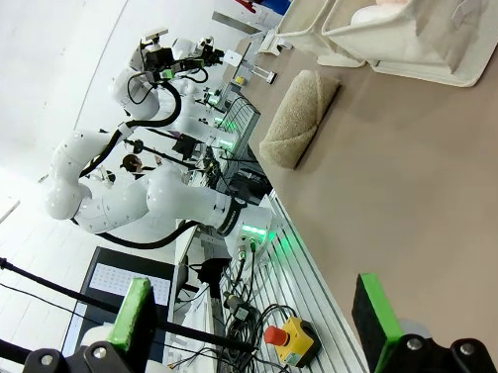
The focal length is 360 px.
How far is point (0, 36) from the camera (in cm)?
366.8
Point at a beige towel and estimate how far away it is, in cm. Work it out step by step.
Position in the image: (308, 98)
Edges: (274, 163), (320, 75)
Size in pixels = √((320 − 274)² + (163 − 75)²) = 99 px
Real size ≈ 20.4 cm
Depth = focal length × real size / size in pixels = 360 × 20.4 / 99 = 74.2 cm
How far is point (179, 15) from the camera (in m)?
4.503
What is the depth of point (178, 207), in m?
1.031
